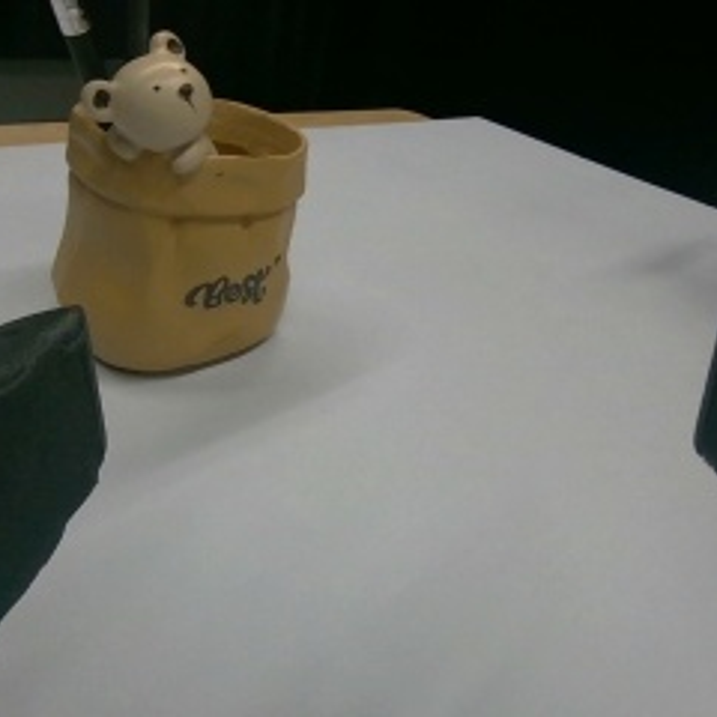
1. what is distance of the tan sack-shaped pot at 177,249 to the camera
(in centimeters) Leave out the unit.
20.1
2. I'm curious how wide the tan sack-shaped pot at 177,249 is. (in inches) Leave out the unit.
2.9
